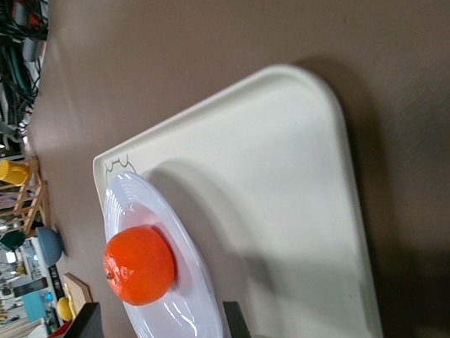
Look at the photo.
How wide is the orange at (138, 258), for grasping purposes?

Approx. 6.4 centimeters

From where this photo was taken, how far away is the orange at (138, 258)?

Approx. 29.1 centimeters

